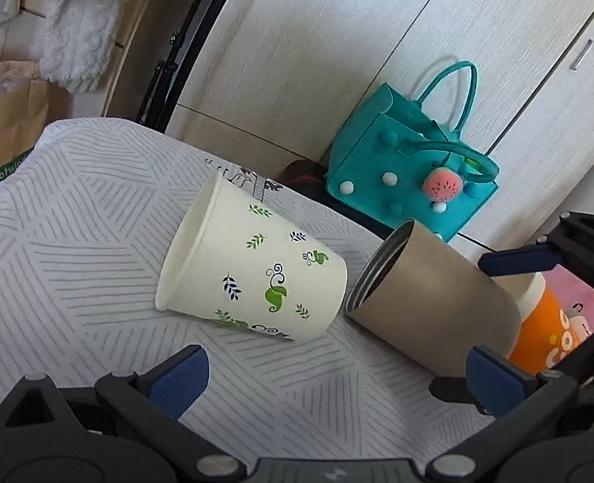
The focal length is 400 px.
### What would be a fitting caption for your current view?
Cups lying on a patterned cloth near a teal bag.

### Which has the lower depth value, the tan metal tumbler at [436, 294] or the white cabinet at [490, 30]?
the tan metal tumbler

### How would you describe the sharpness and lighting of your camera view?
Slightly soft, with even indoor light

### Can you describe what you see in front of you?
Several cups lie on a grey patterned cloth in front of my gripper, with a teal bag decorated with pom-poms and pale cabinet panels behind them.

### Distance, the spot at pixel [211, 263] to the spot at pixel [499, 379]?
4.6 inches

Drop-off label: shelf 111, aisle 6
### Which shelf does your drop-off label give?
The label gives shelf 111.

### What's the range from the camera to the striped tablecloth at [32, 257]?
6.5 inches

